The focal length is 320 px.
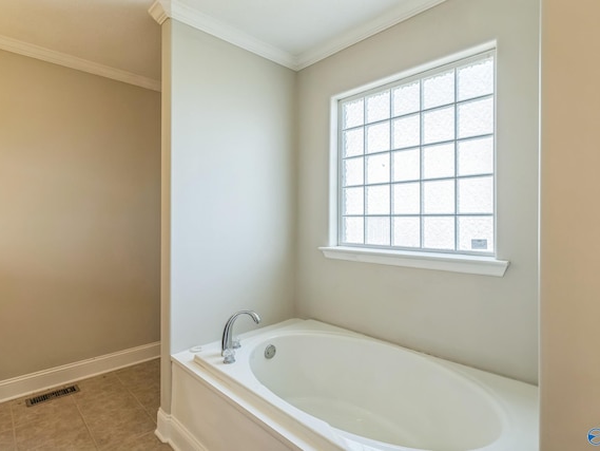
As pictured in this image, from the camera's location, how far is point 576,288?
1.91 ft

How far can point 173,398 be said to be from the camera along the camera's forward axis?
192cm

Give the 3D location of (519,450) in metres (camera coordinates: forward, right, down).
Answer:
(1.06, 0.75, 0.77)

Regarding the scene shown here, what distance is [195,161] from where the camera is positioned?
201 centimetres

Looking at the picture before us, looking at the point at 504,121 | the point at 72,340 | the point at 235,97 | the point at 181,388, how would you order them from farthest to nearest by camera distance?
the point at 72,340 > the point at 235,97 > the point at 181,388 > the point at 504,121

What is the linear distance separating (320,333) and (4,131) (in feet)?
8.54

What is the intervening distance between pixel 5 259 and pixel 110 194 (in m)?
0.81

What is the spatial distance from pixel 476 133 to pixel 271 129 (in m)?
1.39

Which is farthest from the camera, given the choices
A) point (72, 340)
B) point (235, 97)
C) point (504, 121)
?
point (72, 340)

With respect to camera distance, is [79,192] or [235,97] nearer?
[235,97]

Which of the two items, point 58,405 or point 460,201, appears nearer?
point 460,201

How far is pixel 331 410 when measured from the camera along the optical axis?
1.96 m

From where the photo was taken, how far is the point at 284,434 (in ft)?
3.99

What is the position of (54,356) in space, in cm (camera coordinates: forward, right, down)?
(253, -187, 100)

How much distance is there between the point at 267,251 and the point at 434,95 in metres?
1.52

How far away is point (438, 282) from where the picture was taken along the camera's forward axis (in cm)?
175

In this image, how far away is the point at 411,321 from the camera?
186 cm

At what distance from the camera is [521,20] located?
145 centimetres

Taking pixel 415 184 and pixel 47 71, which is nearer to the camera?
pixel 415 184

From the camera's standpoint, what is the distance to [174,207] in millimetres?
1921

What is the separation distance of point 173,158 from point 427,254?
159 cm

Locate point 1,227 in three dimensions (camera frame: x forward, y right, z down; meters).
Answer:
(2.32, -2.07, 0.01)

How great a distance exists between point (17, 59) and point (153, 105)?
0.92 meters
